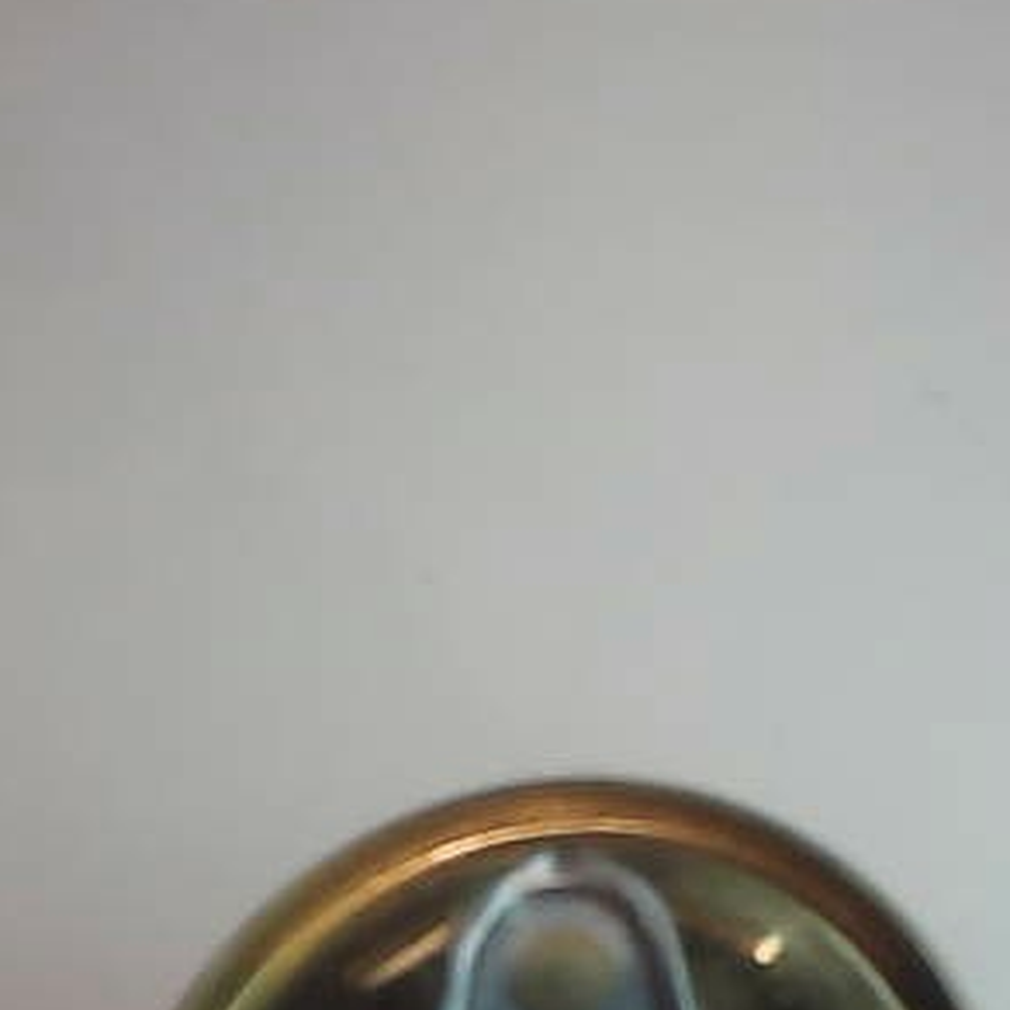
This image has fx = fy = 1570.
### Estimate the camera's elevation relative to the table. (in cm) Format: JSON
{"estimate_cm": 18.8}

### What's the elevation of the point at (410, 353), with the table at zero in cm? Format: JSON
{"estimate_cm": 0.0}

